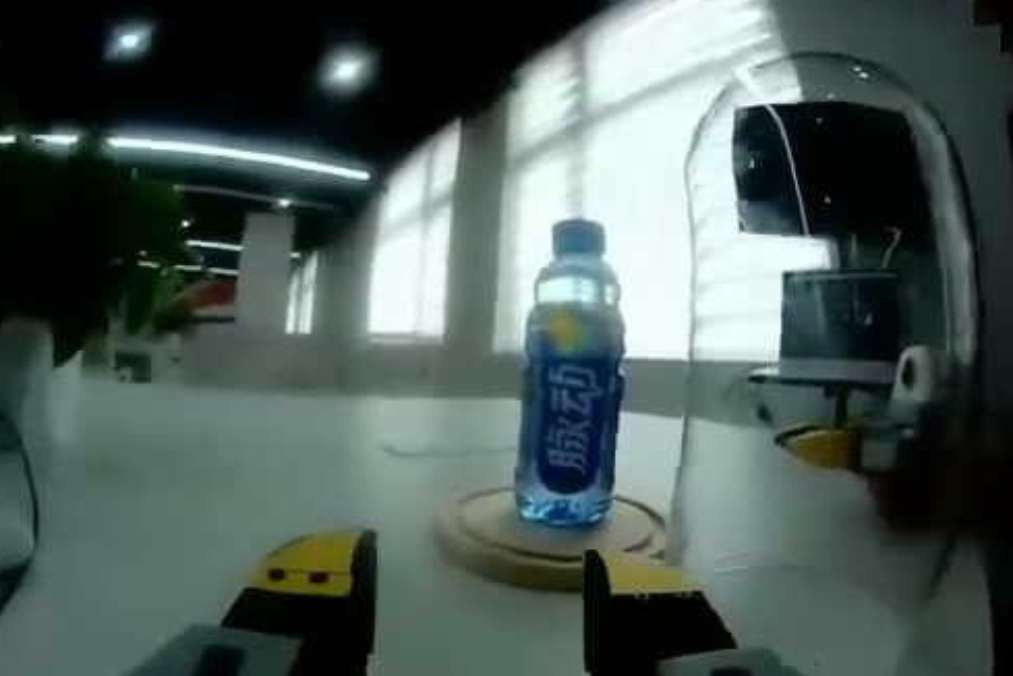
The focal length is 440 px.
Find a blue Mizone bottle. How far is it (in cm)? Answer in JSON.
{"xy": [568, 388], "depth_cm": 27.6}
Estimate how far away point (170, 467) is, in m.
0.329
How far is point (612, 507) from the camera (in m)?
0.326
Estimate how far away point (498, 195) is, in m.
2.778
